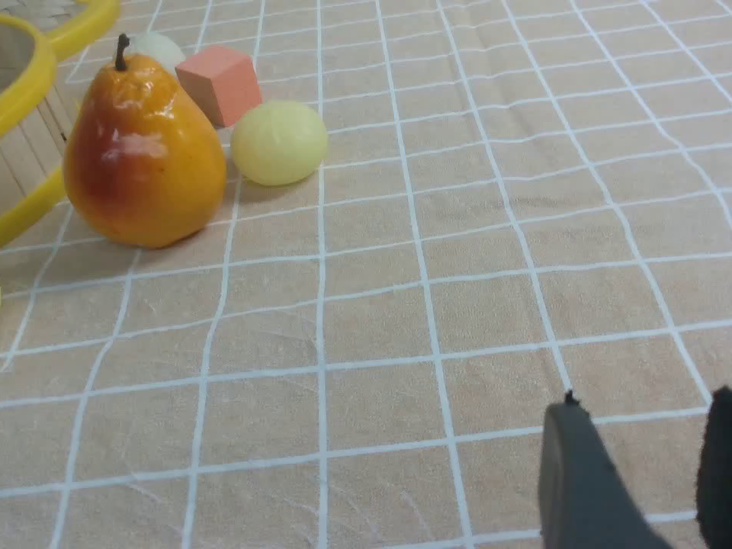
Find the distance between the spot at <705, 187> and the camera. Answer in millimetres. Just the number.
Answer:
351
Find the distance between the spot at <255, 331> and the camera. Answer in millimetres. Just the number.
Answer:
321
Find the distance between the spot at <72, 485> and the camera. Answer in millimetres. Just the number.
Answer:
273
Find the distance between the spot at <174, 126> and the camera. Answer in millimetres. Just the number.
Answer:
341
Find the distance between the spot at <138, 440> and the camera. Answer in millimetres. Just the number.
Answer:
285
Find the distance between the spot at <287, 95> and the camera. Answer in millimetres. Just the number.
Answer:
485
